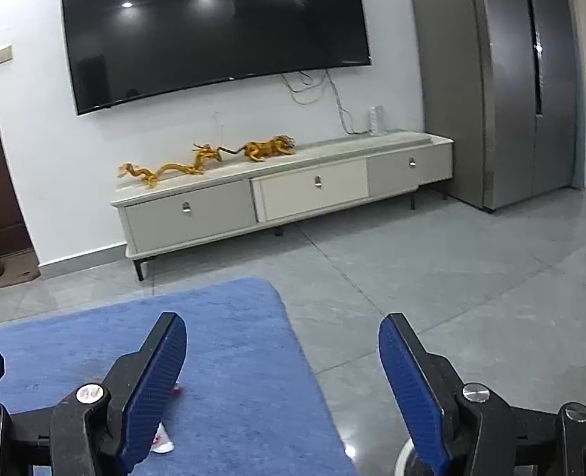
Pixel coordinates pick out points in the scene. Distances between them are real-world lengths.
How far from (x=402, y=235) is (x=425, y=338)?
30.08 inches

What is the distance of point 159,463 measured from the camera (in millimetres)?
324

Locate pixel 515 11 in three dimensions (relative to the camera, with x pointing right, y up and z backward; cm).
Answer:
(119.0, 117.7, -143.1)

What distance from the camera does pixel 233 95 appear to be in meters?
1.769

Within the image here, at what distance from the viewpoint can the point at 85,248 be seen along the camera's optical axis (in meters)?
1.796

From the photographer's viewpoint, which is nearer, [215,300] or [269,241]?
[215,300]

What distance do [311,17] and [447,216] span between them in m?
1.295

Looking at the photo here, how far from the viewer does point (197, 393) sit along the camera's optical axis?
419mm

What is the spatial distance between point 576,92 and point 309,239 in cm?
204.1

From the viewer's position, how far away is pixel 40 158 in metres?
1.544

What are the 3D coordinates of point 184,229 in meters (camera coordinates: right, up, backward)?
(-0.499, 0.036, -1.659)

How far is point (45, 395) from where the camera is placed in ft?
1.351

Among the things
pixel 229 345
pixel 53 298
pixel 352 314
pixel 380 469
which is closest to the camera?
pixel 229 345

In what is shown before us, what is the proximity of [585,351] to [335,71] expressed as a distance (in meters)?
1.785

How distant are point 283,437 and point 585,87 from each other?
2658 mm

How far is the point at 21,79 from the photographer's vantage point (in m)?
1.361

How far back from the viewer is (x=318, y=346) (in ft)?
3.811

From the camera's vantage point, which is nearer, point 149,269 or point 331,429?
point 331,429

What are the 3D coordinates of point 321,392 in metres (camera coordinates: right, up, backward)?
(0.034, -0.182, -0.411)

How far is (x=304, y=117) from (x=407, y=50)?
811 millimetres

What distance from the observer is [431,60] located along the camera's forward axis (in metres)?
1.920

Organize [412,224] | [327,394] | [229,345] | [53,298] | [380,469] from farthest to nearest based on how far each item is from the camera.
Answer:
[412,224] → [53,298] → [327,394] → [380,469] → [229,345]

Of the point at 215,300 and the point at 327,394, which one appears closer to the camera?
the point at 215,300
